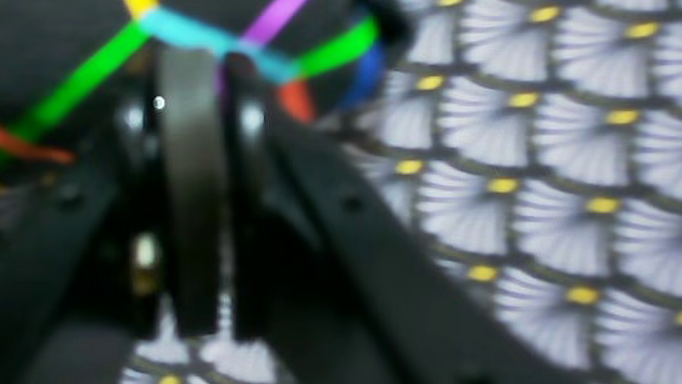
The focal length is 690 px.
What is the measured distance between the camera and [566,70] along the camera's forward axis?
22.4 cm

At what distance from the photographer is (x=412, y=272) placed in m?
0.075

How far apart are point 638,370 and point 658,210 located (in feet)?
0.153

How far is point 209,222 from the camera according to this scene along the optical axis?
3.71 inches

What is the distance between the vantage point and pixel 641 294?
220mm

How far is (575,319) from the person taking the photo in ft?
0.719

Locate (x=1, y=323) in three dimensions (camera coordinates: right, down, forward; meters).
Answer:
(-0.033, 0.013, 0.062)

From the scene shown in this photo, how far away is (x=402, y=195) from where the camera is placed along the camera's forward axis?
221 millimetres

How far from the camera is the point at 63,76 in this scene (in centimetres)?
15.2

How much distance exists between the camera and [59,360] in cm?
6.7

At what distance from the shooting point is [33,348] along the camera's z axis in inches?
2.39

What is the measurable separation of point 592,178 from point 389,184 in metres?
0.059

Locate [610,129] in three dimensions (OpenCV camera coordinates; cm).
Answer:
(7.9, -1.9, 22.3)

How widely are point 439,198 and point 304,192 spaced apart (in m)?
0.139

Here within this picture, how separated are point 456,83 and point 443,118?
0.039 ft

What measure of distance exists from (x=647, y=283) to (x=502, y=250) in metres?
0.041

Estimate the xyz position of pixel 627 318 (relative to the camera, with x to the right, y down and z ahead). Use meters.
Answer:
(0.081, 0.036, 0.220)
